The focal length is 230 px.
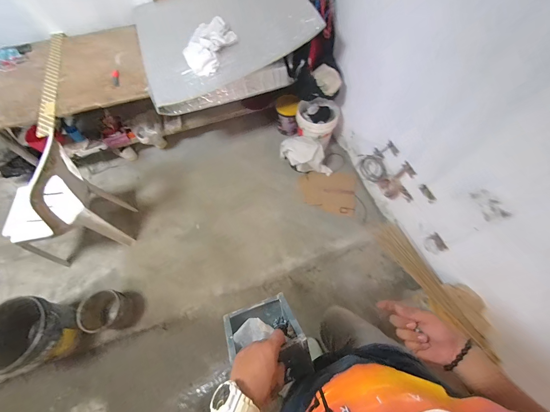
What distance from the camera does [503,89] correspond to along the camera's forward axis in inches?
25.57

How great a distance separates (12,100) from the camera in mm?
1265

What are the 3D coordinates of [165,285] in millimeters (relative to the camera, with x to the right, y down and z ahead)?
(-675, 488, 1438)

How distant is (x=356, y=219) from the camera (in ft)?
5.185

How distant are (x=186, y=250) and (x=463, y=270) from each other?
1541 millimetres

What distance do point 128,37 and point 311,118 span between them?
4.484ft

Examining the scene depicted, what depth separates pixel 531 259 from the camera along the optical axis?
0.863 meters

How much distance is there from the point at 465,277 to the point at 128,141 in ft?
7.202

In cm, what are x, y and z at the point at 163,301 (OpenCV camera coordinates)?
(-67.3, 57.8, 140.6)

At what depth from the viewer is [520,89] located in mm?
598

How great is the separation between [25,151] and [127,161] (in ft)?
1.802

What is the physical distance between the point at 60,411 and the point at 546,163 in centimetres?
217.9

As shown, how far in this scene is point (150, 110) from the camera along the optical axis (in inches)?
63.44

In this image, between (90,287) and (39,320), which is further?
(90,287)

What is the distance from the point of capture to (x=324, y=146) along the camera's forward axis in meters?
1.759

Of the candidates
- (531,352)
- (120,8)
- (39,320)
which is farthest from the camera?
(120,8)

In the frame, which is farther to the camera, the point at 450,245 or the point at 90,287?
the point at 90,287

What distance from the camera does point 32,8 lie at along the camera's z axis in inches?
57.28

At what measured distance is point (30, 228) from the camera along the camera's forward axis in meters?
1.157

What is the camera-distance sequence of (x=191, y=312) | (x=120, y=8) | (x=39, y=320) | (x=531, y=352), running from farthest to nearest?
1. (x=120, y=8)
2. (x=191, y=312)
3. (x=39, y=320)
4. (x=531, y=352)

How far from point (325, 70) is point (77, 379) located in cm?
221.5

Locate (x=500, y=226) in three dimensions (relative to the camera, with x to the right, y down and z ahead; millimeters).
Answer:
(875, 81, 903)

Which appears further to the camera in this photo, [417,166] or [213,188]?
[213,188]
